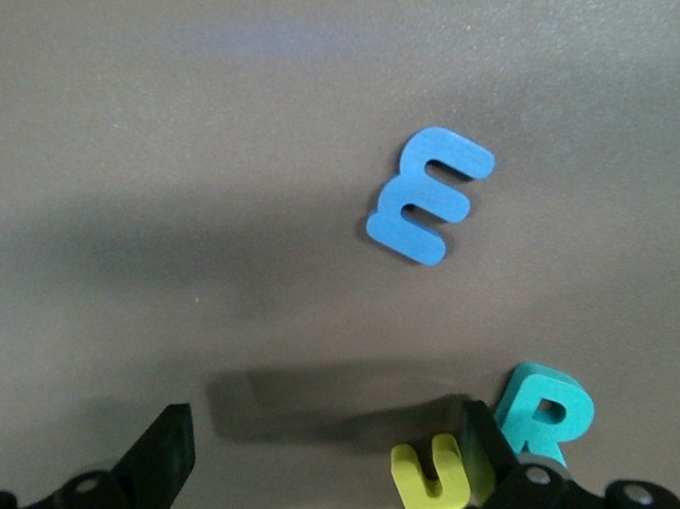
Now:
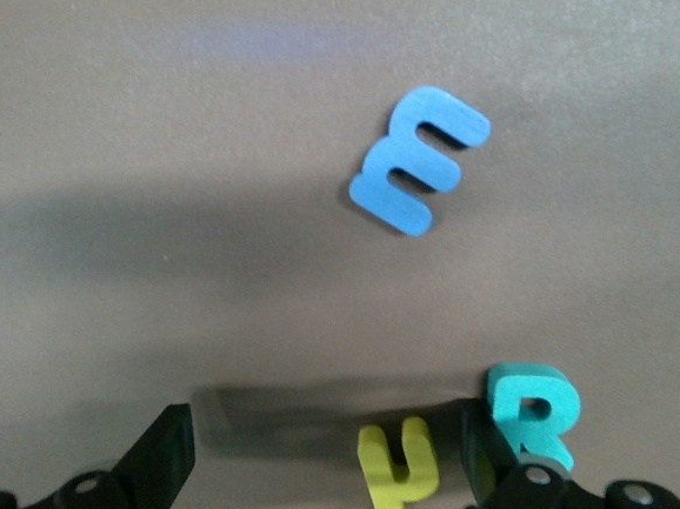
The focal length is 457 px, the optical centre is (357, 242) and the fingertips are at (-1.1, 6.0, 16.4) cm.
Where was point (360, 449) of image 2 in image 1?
[393, 466]
